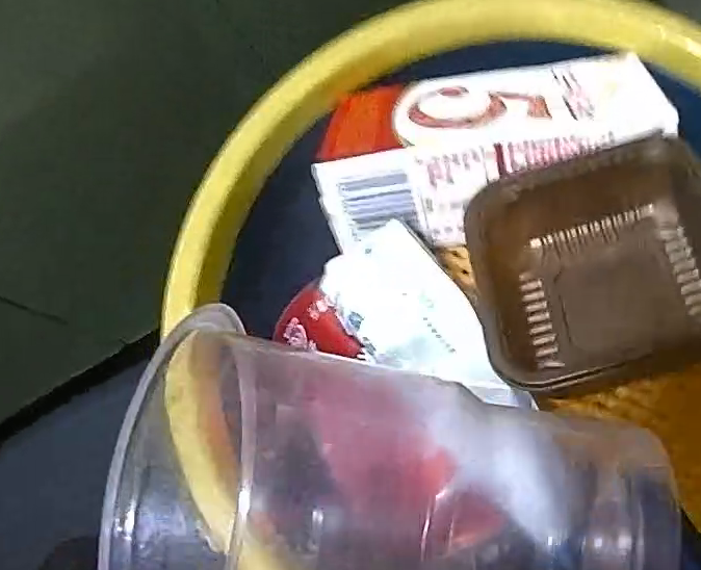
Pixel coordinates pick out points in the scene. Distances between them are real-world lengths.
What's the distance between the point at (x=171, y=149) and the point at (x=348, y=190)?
455 mm
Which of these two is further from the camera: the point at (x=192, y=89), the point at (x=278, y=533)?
the point at (x=192, y=89)
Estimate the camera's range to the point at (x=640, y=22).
189 mm
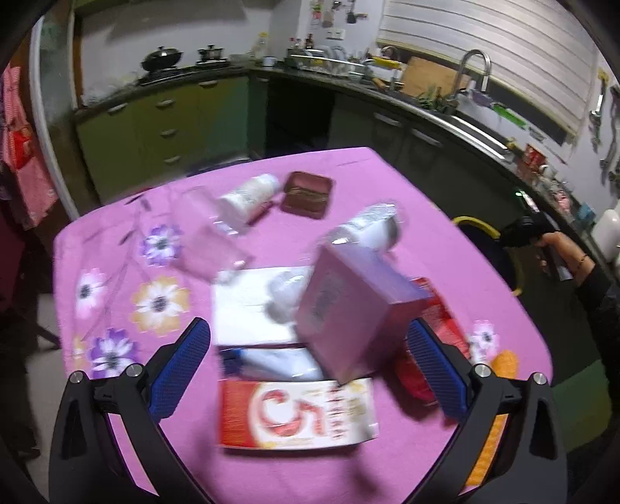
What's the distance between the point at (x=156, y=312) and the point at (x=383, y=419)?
249 mm
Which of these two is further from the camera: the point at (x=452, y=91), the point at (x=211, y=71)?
the point at (x=211, y=71)
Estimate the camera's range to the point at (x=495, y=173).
586 mm
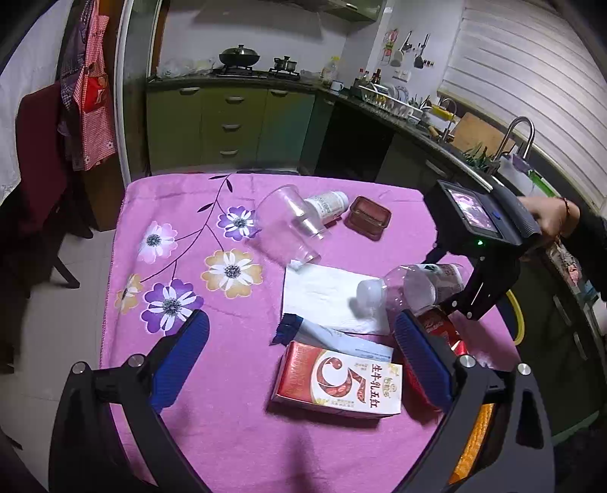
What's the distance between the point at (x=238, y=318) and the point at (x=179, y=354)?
160 mm
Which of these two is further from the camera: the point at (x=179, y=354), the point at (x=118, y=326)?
the point at (x=118, y=326)
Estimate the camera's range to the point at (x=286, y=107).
1574 mm
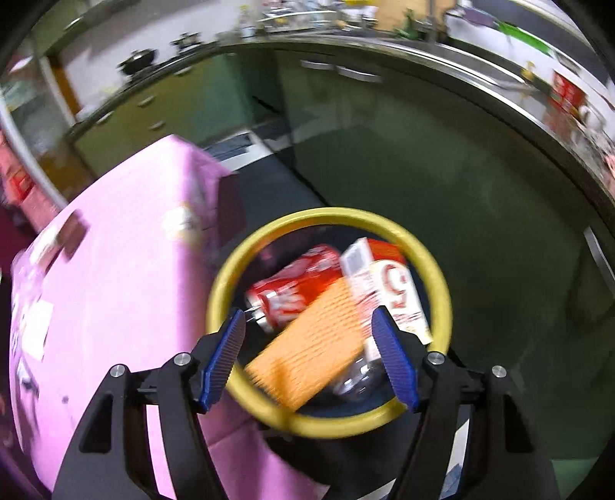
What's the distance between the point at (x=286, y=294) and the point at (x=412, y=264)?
137 mm
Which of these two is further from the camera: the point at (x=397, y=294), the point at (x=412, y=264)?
the point at (x=412, y=264)
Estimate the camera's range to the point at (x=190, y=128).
1481 mm
